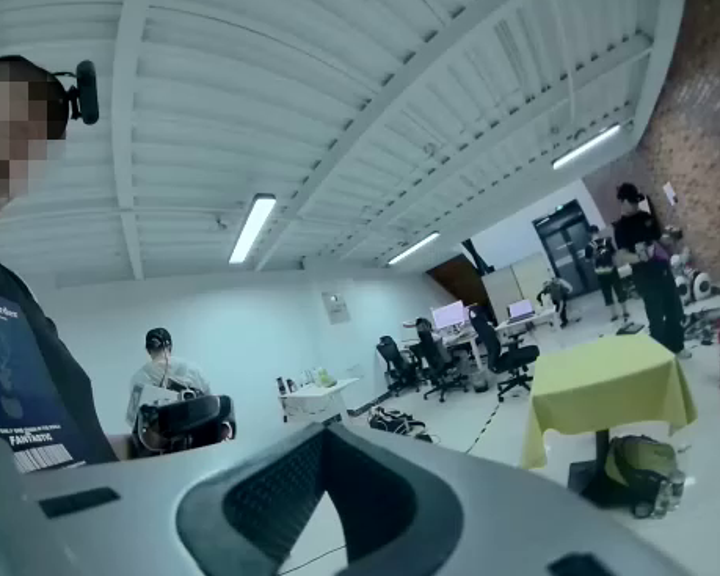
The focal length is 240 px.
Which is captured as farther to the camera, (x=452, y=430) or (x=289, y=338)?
(x=289, y=338)

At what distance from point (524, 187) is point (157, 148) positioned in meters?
5.262

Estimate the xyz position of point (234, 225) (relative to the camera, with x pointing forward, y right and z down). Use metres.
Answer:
(2.634, -1.513, -0.804)

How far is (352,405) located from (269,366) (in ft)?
5.155

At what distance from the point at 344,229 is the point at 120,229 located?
3092mm

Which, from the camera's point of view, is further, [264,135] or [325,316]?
[325,316]

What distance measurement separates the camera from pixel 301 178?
2399mm

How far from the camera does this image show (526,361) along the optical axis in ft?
7.552

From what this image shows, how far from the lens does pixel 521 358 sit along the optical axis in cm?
232.9

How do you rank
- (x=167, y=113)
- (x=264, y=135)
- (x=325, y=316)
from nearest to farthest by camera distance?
(x=167, y=113) < (x=264, y=135) < (x=325, y=316)

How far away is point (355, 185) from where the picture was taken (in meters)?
2.879

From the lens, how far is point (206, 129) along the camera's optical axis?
142.6 cm

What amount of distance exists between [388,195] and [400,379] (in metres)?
3.198

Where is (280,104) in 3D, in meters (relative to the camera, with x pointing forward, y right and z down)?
(1.522, -0.553, -1.417)

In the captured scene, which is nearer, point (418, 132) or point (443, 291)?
point (418, 132)

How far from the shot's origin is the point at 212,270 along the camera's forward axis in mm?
3131

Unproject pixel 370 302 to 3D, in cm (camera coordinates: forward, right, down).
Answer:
(493.6, 23.2, 28.9)

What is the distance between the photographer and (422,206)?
3.968 m

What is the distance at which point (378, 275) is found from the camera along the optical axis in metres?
5.463

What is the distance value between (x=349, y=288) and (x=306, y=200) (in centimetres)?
241.4

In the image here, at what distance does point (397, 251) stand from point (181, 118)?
466.5 cm

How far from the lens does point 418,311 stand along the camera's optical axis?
6057mm

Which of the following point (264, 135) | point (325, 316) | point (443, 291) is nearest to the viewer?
point (264, 135)
